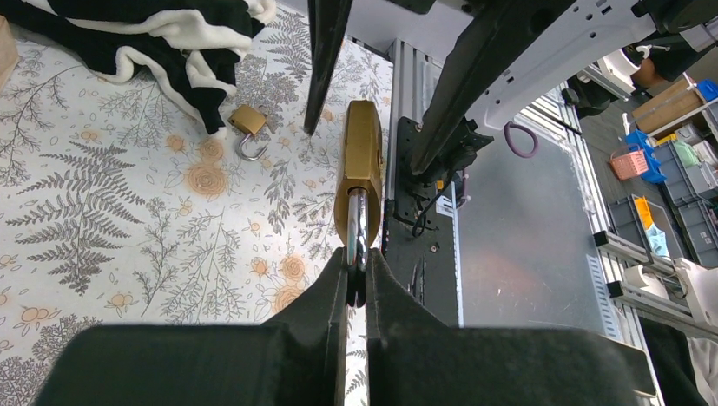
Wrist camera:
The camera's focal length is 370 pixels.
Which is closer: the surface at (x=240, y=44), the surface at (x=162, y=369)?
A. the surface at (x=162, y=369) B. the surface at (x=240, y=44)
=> A
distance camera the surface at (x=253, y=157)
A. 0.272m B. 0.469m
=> B
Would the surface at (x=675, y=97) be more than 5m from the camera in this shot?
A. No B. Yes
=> A
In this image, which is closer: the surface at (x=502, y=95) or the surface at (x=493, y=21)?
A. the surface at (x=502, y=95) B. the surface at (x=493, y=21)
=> B
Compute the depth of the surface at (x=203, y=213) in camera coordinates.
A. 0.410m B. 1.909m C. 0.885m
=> A
